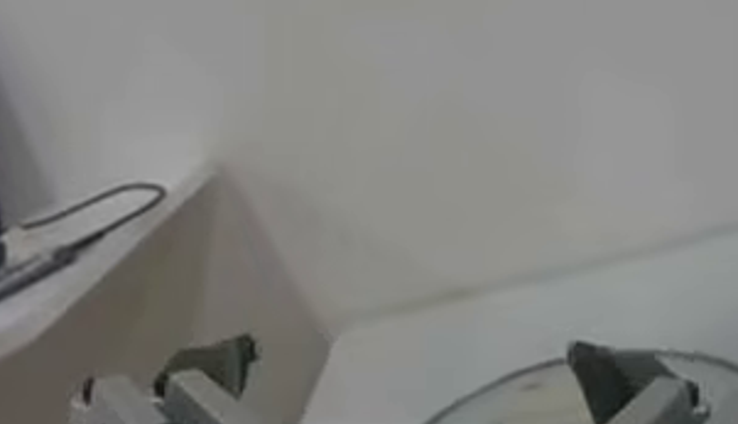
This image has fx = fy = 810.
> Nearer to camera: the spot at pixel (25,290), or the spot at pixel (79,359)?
spot at pixel (25,290)
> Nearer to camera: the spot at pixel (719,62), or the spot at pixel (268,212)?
spot at pixel (719,62)
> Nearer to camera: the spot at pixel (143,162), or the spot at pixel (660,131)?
spot at pixel (660,131)
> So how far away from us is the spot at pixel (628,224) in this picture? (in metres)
0.746
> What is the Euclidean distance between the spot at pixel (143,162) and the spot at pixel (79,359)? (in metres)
0.245
